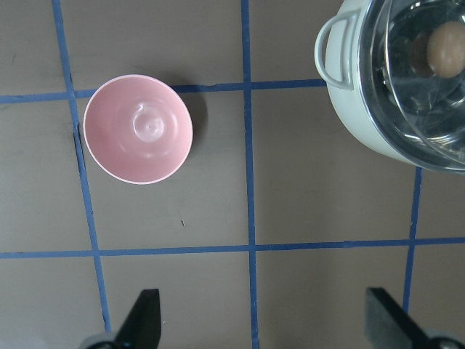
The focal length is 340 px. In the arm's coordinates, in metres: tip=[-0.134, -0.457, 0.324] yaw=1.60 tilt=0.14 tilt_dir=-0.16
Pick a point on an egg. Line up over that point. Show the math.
Egg: at (446, 43)
Going straight down, the gripper lands at: (249, 160)
Error right in the image ≈ 0.213 m
Error up in the image ≈ 0.144 m
Image right, in the arm's axes = (cos(yaw), sin(yaw)) = (cos(1.60), sin(1.60)) = (-0.029, 1.000)
Image up, in the arm's axes = (-sin(yaw), cos(yaw)) = (-1.000, -0.029)
Move = error right × image right + error up × image up = 0.213 × (-0.029, 1.000) + 0.144 × (-1.000, -0.029) = (-0.150, 0.209) m
New position = tip + move = (-0.134, -0.457) + (-0.150, 0.209) = (-0.284, -0.248) m
Length of the move = √((-0.150)² + 0.209²) = 0.257 m
Already lined up (within 0.02 m)? 0.257 ≥ 0.02, so no
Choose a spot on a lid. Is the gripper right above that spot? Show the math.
Lid: at (425, 30)
Going straight down, the gripper lands at: (249, 160)
Error right in the image ≈ 0.198 m
Error up in the image ≈ 0.159 m
Image right, in the arm's axes = (cos(yaw), sin(yaw)) = (cos(1.60), sin(1.60)) = (-0.029, 1.000)
Image up, in the arm's axes = (-sin(yaw), cos(yaw)) = (-1.000, -0.029)
Move = error right × image right + error up × image up = 0.198 × (-0.029, 1.000) + 0.159 × (-1.000, -0.029) = (-0.165, 0.193) m
New position = tip + move = (-0.134, -0.457) + (-0.165, 0.193) = (-0.299, -0.264) m
Length of the move = √((-0.165)² + 0.193²) = 0.254 m
Lined up (within 0.02 m)? 0.254 ≥ 0.02, so no
